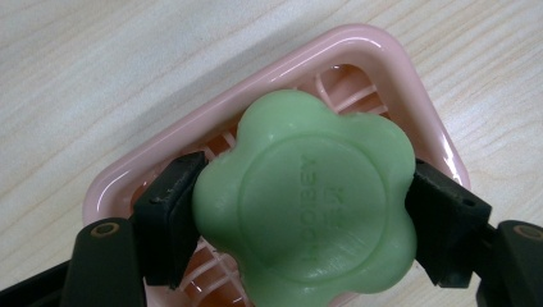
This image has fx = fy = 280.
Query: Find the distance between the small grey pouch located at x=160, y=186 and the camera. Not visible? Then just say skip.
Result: skip
Query: Has pixel x=267, y=195 got more than 1in of space between it and the camera?
Result: Yes
Query: Measure the straight-line distance from pixel x=407, y=278 to pixel x=9, y=161.
Result: 7.3in
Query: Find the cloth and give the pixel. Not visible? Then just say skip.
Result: skip
